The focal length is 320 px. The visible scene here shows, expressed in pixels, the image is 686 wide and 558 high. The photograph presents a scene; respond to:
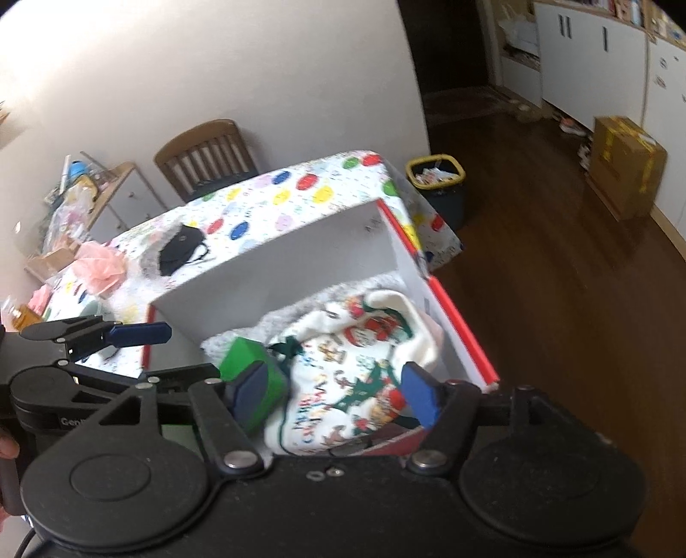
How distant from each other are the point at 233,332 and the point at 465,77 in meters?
2.92

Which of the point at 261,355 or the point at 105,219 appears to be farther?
the point at 105,219

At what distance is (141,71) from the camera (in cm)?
84.0

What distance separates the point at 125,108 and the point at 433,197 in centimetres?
133.4

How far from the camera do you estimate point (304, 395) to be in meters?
0.26

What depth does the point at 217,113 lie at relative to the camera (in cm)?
105.2

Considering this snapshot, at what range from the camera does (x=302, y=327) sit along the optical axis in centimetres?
26.8

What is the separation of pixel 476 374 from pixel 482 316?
97.4 centimetres

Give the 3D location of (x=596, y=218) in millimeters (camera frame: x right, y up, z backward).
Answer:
(1242, 356, -1128)

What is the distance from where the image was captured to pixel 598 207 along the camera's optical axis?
1.16 m

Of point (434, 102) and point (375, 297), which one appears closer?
point (375, 297)

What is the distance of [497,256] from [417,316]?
117.2cm

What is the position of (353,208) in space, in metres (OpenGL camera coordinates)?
(0.016, 0.079, -0.294)

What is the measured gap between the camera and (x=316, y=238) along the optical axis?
30.9cm

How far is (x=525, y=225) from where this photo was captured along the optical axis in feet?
4.06

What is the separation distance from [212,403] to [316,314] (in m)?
0.17

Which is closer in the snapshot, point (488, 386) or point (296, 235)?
point (488, 386)

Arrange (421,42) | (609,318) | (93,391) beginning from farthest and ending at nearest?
(421,42) → (609,318) → (93,391)

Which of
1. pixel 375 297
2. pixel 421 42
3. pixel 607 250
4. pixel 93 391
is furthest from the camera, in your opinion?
pixel 421 42

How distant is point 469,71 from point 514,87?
1.415 feet

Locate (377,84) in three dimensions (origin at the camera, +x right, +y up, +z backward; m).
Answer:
(0.155, 0.794, -1.028)

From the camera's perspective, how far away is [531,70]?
61.93 inches

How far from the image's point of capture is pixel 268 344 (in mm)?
316
